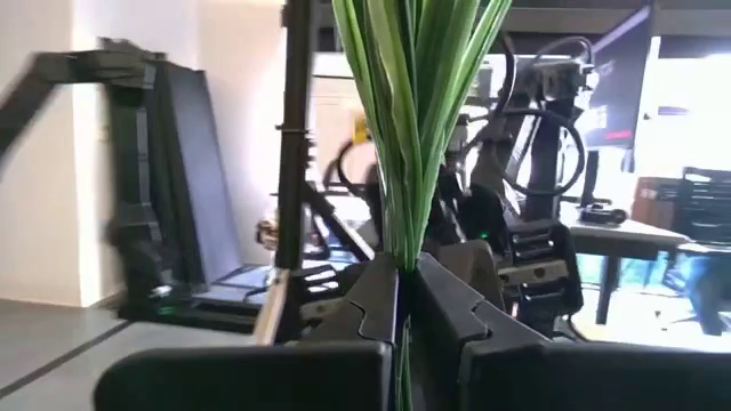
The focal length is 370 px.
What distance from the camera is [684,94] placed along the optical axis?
2.863 m

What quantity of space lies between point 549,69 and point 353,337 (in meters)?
0.442

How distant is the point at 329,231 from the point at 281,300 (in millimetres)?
120

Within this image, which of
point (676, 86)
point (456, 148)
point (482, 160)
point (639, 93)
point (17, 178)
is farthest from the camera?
point (676, 86)

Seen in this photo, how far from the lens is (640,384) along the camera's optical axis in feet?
0.115

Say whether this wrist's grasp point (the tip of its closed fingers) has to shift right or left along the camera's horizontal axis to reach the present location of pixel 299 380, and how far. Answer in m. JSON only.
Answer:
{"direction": "left", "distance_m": 0.017}

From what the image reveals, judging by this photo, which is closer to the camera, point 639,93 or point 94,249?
point 639,93

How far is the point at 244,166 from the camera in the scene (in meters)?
3.223

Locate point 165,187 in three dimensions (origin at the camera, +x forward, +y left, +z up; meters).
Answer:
(2.767, 1.556, 0.143)

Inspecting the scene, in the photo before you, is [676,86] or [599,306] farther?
[676,86]

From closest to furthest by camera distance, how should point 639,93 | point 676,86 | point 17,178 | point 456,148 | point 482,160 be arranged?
point 456,148, point 482,160, point 639,93, point 17,178, point 676,86

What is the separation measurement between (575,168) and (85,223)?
285.0 centimetres

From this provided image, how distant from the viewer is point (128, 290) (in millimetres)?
594

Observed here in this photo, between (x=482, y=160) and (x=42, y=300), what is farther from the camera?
(x=42, y=300)

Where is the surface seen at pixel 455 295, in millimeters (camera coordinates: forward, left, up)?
(76, -17, -18)

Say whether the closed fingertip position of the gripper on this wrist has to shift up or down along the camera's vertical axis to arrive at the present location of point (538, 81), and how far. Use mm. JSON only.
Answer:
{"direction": "up", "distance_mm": 157}

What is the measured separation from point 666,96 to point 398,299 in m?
3.774

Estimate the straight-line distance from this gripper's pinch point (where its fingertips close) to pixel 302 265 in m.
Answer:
0.459

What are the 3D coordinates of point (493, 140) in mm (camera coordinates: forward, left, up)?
(378, -125, 67)

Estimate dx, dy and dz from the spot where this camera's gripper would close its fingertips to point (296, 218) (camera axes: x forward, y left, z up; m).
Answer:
(0.425, 0.119, 0.002)

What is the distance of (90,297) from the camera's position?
8.050 ft

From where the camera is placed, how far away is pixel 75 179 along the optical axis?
229.7cm

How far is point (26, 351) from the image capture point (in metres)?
1.952

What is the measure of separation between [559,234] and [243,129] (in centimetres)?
326.0

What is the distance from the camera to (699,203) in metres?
1.900

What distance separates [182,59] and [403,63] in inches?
133.99

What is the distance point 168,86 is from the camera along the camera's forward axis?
8.586 ft
